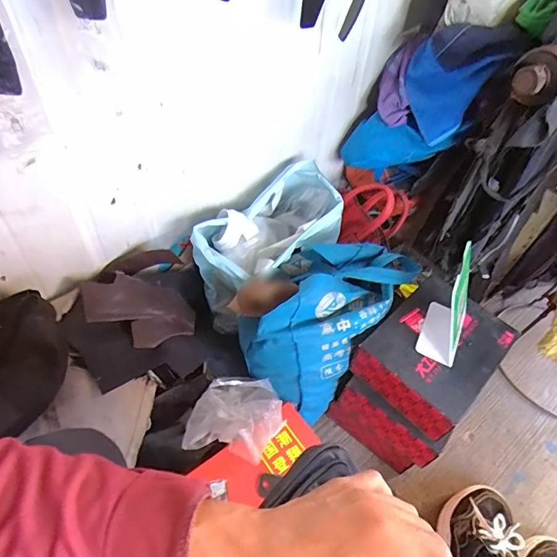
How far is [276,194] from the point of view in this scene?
0.741 metres

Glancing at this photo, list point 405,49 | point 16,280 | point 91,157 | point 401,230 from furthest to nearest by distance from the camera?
point 401,230
point 405,49
point 16,280
point 91,157

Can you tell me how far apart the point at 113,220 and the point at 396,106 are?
517mm

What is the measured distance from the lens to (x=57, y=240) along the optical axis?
1.936ft

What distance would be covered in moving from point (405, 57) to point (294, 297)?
1.544 ft

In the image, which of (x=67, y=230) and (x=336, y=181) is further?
(x=336, y=181)

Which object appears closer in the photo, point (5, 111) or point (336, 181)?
point (5, 111)

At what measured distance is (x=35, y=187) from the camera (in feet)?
1.553

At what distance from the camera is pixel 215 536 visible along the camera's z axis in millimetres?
248

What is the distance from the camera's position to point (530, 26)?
545mm

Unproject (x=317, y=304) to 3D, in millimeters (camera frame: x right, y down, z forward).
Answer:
(58, 39, 601)

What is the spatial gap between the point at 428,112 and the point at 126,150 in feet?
1.574

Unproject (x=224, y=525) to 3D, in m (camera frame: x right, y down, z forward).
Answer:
(-0.034, 0.156, 0.256)

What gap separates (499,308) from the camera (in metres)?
0.940

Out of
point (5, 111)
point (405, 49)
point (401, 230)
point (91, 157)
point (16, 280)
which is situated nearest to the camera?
point (5, 111)

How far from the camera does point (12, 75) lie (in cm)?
38.0

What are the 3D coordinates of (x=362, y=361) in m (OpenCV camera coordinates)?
(0.130, 0.129, 0.629)

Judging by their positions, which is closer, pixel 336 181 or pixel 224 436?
pixel 224 436

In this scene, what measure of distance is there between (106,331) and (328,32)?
55.8cm

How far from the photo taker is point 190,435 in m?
0.584

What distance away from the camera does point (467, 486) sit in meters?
0.702

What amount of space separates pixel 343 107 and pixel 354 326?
1.412 feet

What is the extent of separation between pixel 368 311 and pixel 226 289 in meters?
0.275
